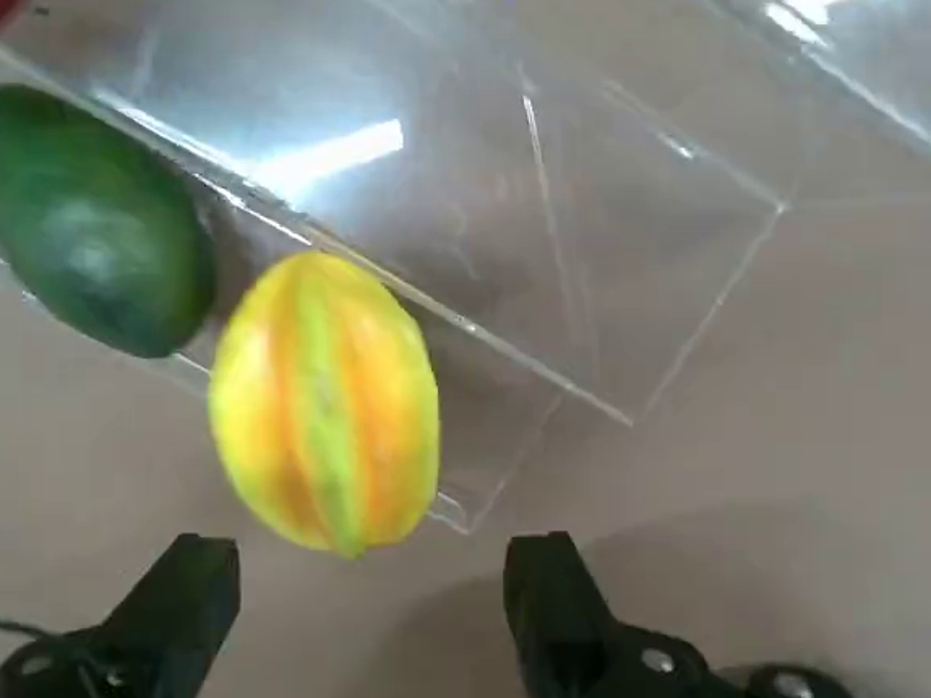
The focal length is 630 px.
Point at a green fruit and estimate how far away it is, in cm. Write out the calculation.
Position in the image: (93, 221)
Edge pixels: (20, 280), (148, 151)
Apparent size = sqrt((148 - 20)^2 + (280 - 151)^2) = 182 px
True size: about 5.4 cm
Depth = focal length * true size / apparent size = 630 * 5.4 / 182 = 18.7 cm
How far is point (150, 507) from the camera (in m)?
0.287
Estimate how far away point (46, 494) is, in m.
0.284
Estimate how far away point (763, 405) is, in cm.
29.0
